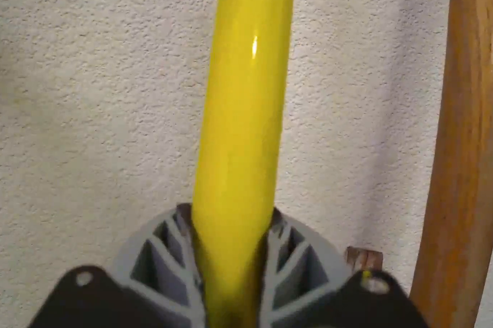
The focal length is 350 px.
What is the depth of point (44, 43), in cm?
18.7
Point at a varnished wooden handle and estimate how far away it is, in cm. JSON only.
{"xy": [469, 65], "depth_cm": 15.8}
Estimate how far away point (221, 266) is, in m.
0.10
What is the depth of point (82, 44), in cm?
19.0
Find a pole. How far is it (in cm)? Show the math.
Pixel: (249, 43)
Edges: (208, 78), (286, 86)
Size in the image = √((286 − 208)² + (86 − 78)²) = 78 px
Real size ≈ 2.5 cm
Depth = focal length × real size / size in the image = 350 × 2.5 / 78 = 11.2 cm
